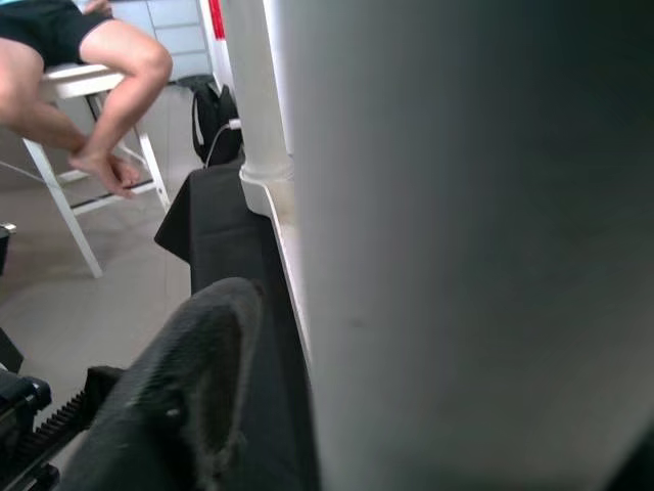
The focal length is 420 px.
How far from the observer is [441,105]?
0.074 metres

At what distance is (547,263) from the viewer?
0.245 feet

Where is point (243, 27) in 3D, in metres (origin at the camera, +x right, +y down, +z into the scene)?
(-0.064, -0.171, 0.328)

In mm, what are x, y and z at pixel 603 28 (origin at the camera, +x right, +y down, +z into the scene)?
(41, -32, 61)

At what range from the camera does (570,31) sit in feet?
0.205

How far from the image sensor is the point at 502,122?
0.231ft

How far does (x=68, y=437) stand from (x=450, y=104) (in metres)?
0.213

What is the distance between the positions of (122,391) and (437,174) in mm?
64

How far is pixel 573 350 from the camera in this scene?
2.50 inches

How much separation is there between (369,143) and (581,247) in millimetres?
43

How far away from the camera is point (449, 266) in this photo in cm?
6.8

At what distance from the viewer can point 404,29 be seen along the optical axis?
0.074 m

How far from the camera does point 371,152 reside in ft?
0.272

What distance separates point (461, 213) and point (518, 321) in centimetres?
2.2

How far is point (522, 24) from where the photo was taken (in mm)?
65

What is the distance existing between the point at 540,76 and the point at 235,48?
1.049ft

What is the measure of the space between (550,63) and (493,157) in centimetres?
1.6

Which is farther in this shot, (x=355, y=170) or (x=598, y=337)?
(x=355, y=170)

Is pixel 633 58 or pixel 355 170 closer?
pixel 633 58

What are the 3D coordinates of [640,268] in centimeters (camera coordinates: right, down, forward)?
(5.5, 0.5, 7.1)
